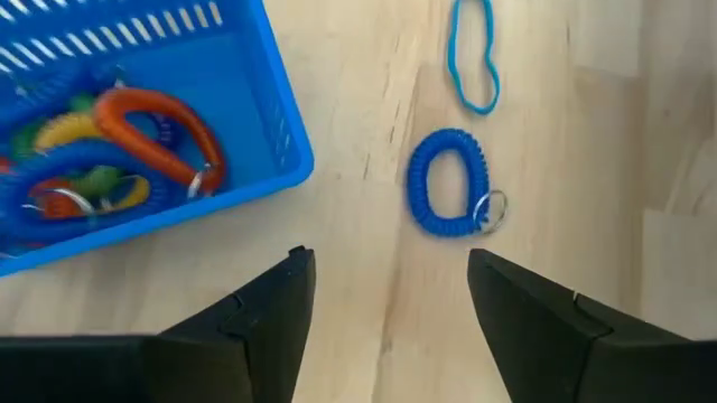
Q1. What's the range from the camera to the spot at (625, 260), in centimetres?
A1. 19.7 centimetres

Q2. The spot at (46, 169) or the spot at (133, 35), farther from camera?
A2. the spot at (133, 35)

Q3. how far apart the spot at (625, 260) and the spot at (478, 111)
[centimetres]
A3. 11.5 centimetres

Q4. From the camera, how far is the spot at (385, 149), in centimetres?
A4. 19.0 centimetres

